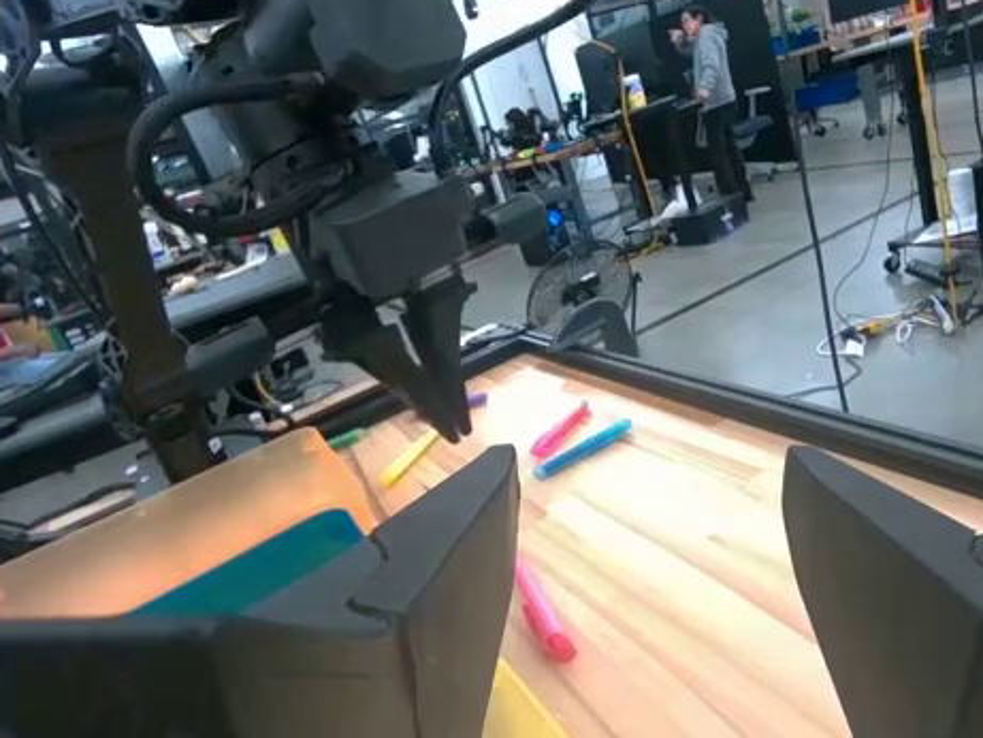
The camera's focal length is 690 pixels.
How far is it from the fingertips to the blue marker at (613,431), in centimetres?

44.1 centimetres.

